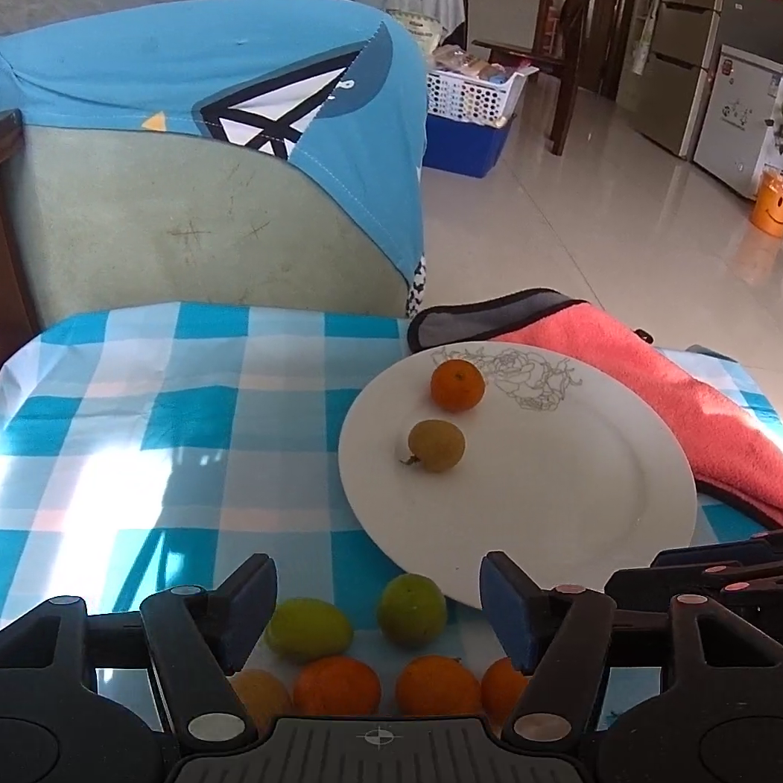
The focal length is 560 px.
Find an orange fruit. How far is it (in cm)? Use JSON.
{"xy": [332, 685], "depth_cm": 19.0}
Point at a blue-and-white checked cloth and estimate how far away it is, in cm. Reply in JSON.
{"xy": [141, 449], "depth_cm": 30.4}
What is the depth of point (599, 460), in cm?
31.0
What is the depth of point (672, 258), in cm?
140.0
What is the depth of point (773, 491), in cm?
28.2
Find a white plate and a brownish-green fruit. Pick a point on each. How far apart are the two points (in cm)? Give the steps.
White plate: at (572, 480), depth ~ 30.0 cm
Brownish-green fruit: at (436, 442), depth ~ 29.1 cm
Offset across the image ~ 8.2 cm
Depth offset = 30.0 - 29.1 = 0.9 cm
Straight-line distance = sqrt(offset across the image**2 + depth offset**2) = sqrt(8.2**2 + 0.9**2) = 8.2 cm
